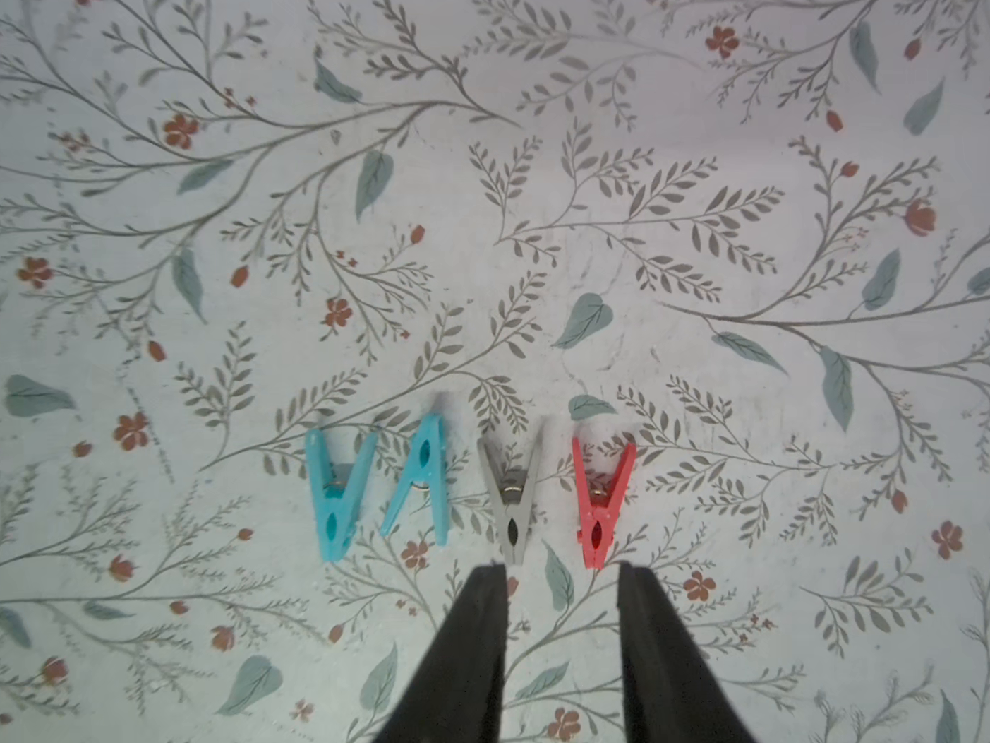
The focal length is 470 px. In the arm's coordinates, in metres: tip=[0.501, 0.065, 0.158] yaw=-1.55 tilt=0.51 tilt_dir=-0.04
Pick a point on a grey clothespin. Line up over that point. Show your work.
Grey clothespin: pixel (511, 484)
Where the gripper would land: (553, 450)
Error right in the picture: about -0.020 m
Error up in the picture: about -0.016 m
Picture right, in the arm's axes = (cos(yaw), sin(yaw)) = (cos(-1.55), sin(-1.55)) = (0.021, -1.000)
Picture up, in the arm's axes = (-sin(yaw), cos(yaw)) = (1.000, 0.021)
Move = error right * picture right + error up * picture up = -0.020 * (0.021, -1.000) + (-0.016) * (1.000, 0.021) = (-0.016, 0.020) m
Goal = tip + move = (0.501, 0.065) + (-0.016, 0.020) = (0.485, 0.085) m
Distance to move = sqrt((-0.016)^2 + 0.020^2) = 0.026 m
Already lined up (within 0.02 m)? 0.026 >= 0.02, so no
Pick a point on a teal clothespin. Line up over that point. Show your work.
Teal clothespin: pixel (422, 469)
Where the gripper would land: (553, 450)
Error right in the picture: about -0.061 m
Error up in the picture: about -0.006 m
Picture right, in the arm's axes = (cos(yaw), sin(yaw)) = (cos(-1.55), sin(-1.55)) = (0.021, -1.000)
Picture up, in the arm's axes = (-sin(yaw), cos(yaw)) = (1.000, 0.021)
Move = error right * picture right + error up * picture up = -0.061 * (0.021, -1.000) + (-0.006) * (1.000, 0.021) = (-0.007, 0.061) m
Goal = tip + move = (0.501, 0.065) + (-0.007, 0.061) = (0.494, 0.126) m
Distance to move = sqrt((-0.007)^2 + 0.061^2) = 0.061 m
Already lined up (within 0.02 m)? 0.061 >= 0.02, so no
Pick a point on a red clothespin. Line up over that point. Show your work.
Red clothespin: pixel (596, 513)
Where the gripper would land: (553, 450)
Error right in the picture: about 0.020 m
Error up in the picture: about -0.025 m
Picture right, in the arm's axes = (cos(yaw), sin(yaw)) = (cos(-1.55), sin(-1.55)) = (0.021, -1.000)
Picture up, in the arm's axes = (-sin(yaw), cos(yaw)) = (1.000, 0.021)
Move = error right * picture right + error up * picture up = 0.020 * (0.021, -1.000) + (-0.025) * (1.000, 0.021) = (-0.025, -0.021) m
Goal = tip + move = (0.501, 0.065) + (-0.025, -0.021) = (0.476, 0.044) m
Distance to move = sqrt((-0.025)^2 + (-0.021)^2) = 0.033 m
Already lined up (within 0.02 m)? 0.033 >= 0.02, so no
